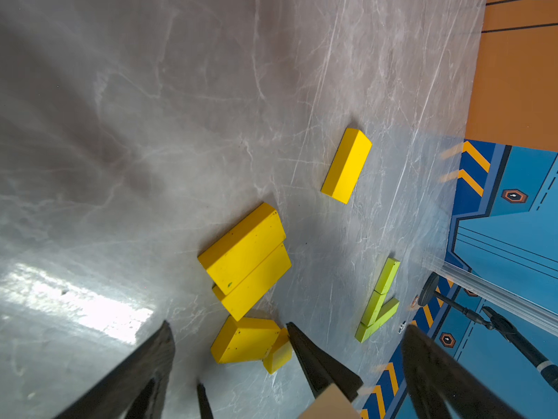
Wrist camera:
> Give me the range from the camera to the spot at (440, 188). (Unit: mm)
481 mm.
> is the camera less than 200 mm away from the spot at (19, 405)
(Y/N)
Y.
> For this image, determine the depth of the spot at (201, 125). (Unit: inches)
5.1 in.
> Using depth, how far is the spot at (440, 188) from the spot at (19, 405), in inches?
23.9 in.
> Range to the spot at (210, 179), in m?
0.143 m.
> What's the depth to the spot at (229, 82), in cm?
13.1 cm.
